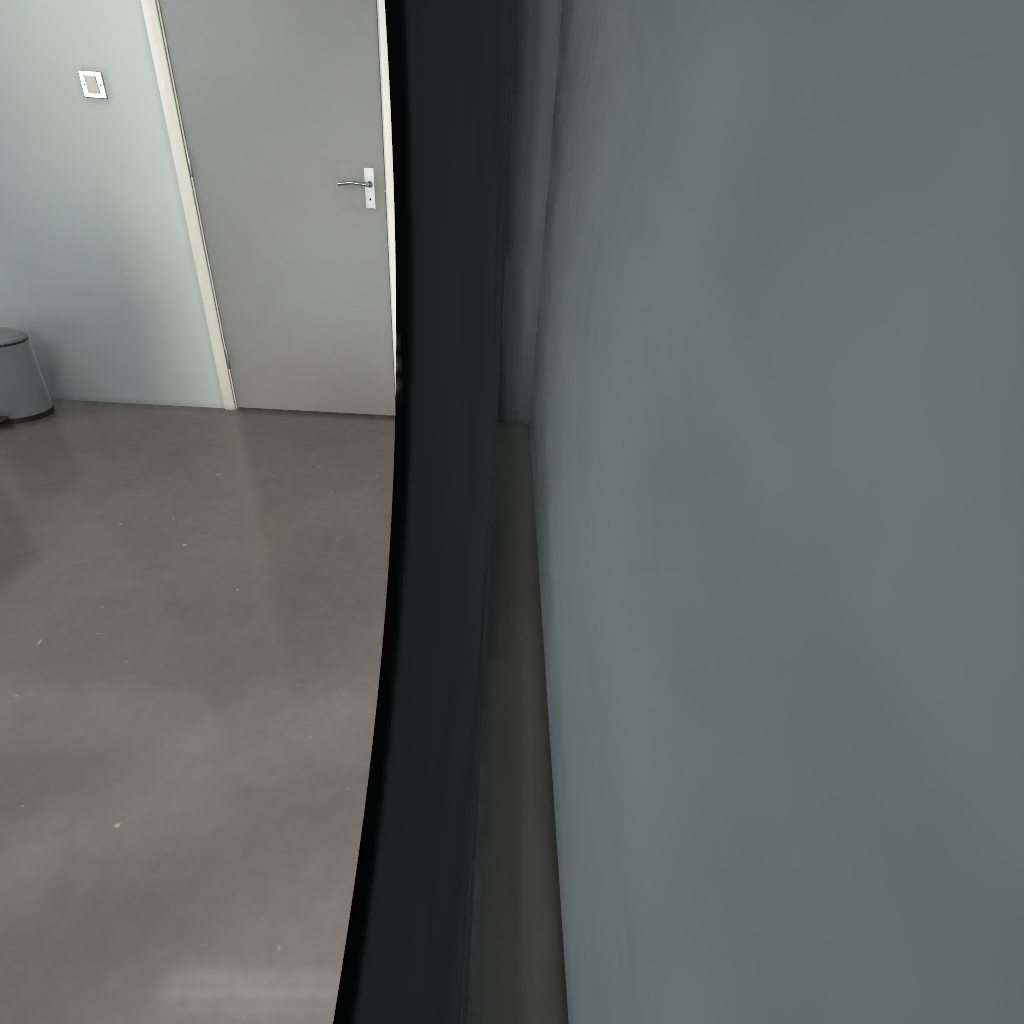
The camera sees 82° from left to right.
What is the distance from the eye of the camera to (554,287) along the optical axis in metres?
1.87

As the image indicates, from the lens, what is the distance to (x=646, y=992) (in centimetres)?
52.6

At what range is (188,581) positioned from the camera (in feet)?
5.87

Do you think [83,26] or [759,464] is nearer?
[759,464]

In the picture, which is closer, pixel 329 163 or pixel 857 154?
pixel 857 154

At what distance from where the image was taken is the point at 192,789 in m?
1.22

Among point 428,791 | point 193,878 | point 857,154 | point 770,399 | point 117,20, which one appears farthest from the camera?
point 117,20

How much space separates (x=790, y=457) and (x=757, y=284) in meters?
0.12

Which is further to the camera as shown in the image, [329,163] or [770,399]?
[329,163]

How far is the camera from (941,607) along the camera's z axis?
20.5 centimetres

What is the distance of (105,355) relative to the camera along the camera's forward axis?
279.5 centimetres

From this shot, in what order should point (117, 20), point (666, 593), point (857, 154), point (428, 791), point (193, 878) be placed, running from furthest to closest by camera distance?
point (117, 20) → point (193, 878) → point (666, 593) → point (857, 154) → point (428, 791)

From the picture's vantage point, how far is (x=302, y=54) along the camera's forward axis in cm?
220.9

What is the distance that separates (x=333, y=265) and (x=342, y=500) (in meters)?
1.10

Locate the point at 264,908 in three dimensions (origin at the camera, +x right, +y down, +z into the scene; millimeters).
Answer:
(-437, 700, 1043)

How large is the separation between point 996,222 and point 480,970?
1185 mm

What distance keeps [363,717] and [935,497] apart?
1384 mm

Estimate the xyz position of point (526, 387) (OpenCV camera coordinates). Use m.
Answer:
(0.071, -0.607, 2.879)

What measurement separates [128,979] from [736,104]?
54.90 inches

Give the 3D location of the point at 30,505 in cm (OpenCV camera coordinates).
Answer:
(-170.5, -2.3, 209.2)

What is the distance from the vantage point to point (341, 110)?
90.52 inches

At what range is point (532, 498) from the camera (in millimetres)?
2340

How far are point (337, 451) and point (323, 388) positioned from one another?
0.47m
